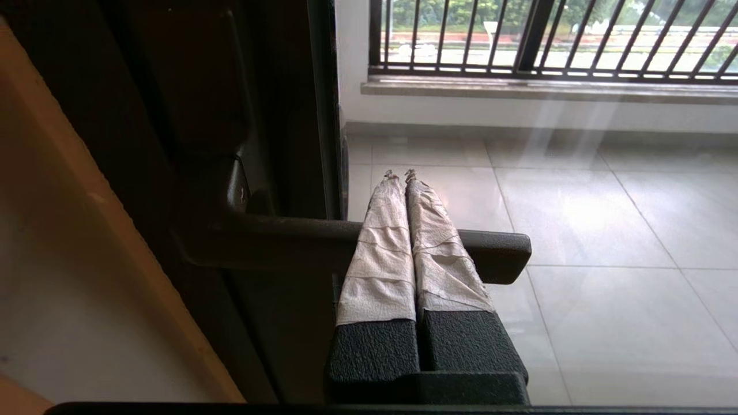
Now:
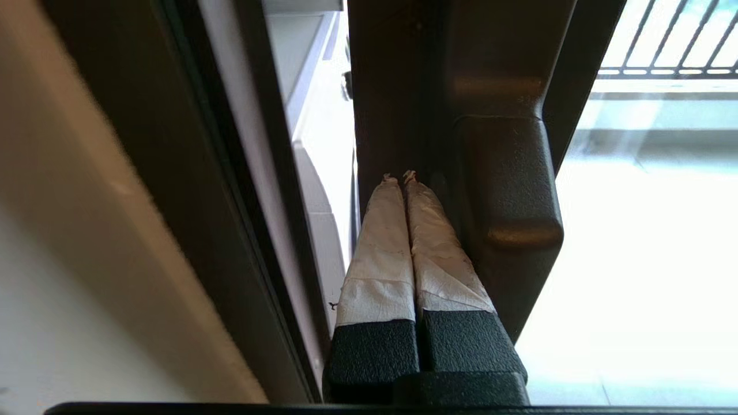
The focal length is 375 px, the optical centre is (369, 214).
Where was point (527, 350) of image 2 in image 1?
hidden
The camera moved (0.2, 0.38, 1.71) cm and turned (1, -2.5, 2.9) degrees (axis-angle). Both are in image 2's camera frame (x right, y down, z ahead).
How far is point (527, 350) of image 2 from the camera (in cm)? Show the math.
Same point in image 1: hidden, so can't triangulate
Estimated depth ≈ 117.9 cm
